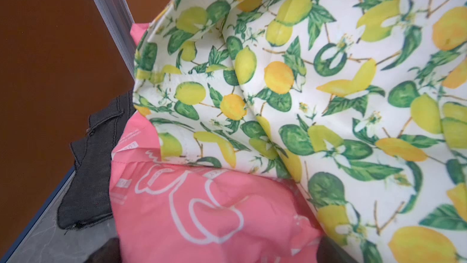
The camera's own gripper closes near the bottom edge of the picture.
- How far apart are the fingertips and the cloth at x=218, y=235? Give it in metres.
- My estimate: 0.014 m.
